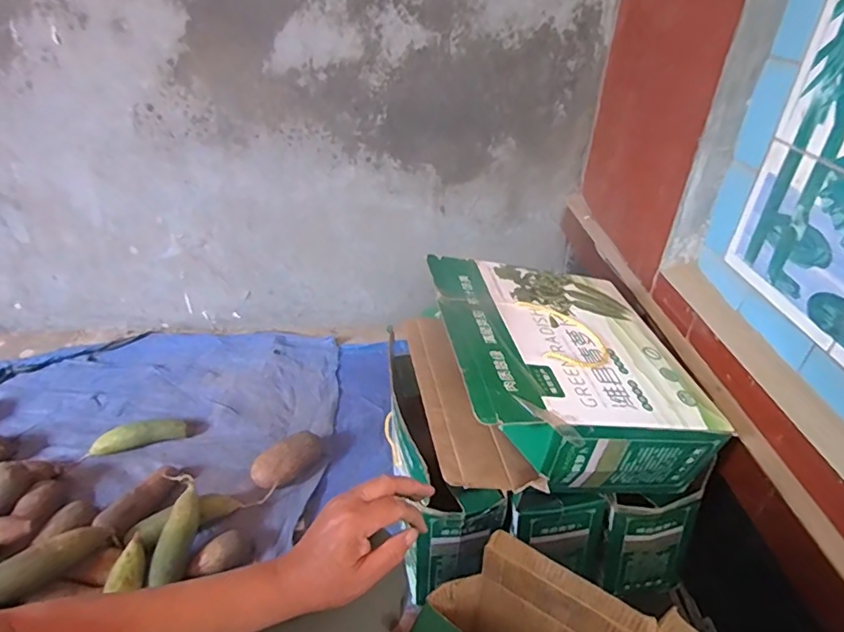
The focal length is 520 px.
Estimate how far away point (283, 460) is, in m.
1.060
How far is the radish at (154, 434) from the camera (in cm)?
113.9
